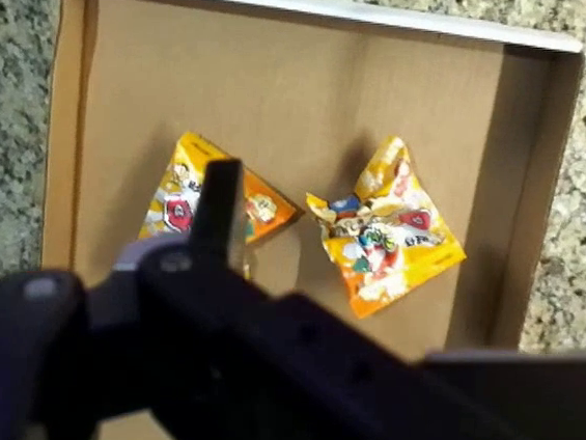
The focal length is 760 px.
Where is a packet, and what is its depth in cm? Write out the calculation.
Pixel: (389, 241)
Edge pixels: (328, 254), (429, 198)
Apparent size = sqrt((429 - 328)^2 + (254 - 198)^2) = 115 px
Real size ≈ 7.9 cm
Distance = focal length * real size / apparent size = 760 * 7.9 / 115 = 52.2 cm
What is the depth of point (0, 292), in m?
0.10
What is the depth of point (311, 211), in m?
0.51
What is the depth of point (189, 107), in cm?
51.9
